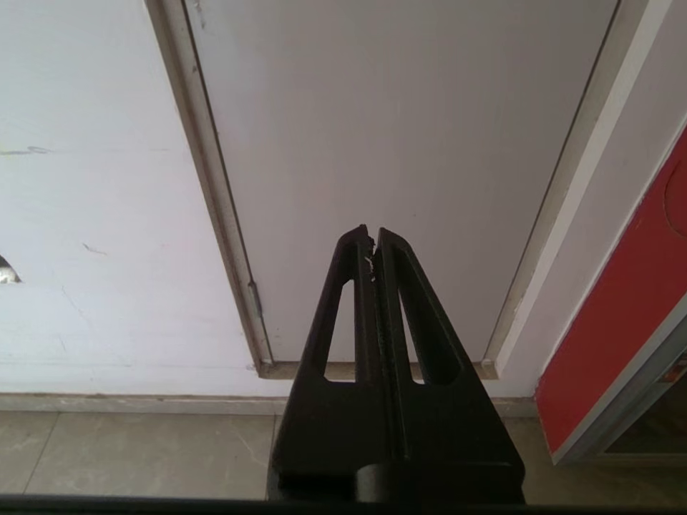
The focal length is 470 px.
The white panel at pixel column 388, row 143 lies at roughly 0.703 m from the camera.
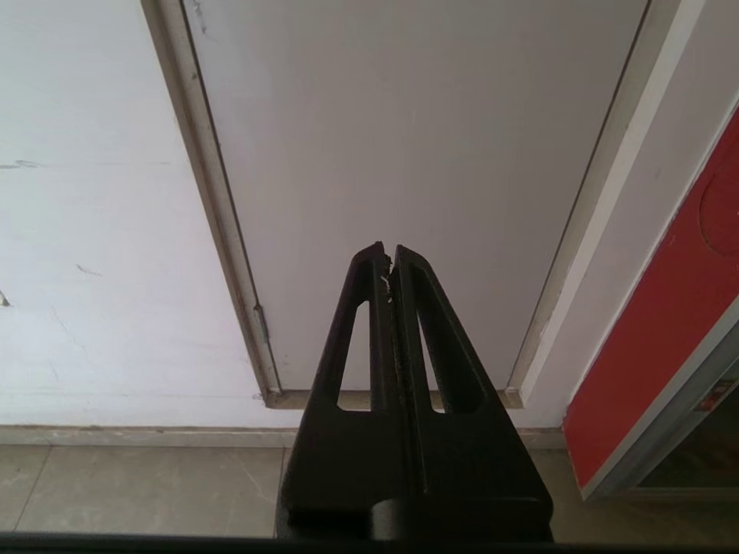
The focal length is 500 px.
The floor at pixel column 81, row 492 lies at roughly 1.133 m from the camera.
